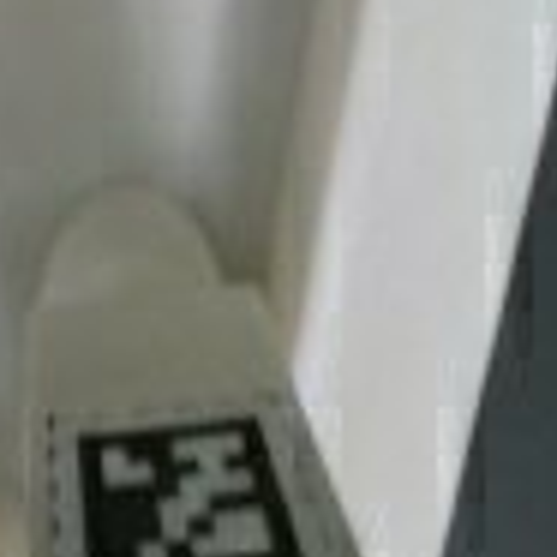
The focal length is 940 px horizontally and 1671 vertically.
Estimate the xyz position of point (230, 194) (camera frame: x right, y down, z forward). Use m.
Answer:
(-0.008, -0.008, 0.154)

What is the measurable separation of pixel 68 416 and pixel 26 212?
0.063 m

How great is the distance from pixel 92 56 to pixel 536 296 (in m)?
0.078

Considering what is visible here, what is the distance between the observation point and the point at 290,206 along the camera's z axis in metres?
0.149

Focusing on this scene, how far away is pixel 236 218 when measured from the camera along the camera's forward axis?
0.155 metres

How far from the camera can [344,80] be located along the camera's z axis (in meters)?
0.131

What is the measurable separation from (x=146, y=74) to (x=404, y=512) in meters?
0.055

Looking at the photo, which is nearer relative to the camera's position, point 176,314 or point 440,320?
point 176,314

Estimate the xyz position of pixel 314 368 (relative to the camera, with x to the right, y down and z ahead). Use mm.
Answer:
(5, 7, 132)

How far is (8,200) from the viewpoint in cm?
14.8

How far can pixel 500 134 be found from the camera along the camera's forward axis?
131 mm

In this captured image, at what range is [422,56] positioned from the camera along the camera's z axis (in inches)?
5.06

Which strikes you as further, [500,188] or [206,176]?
[206,176]

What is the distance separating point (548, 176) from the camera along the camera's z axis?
165 mm

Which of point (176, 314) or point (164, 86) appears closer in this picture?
point (176, 314)

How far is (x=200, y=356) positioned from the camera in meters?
0.100

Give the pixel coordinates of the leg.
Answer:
(212, 554)

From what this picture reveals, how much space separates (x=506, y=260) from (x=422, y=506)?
0.073 ft
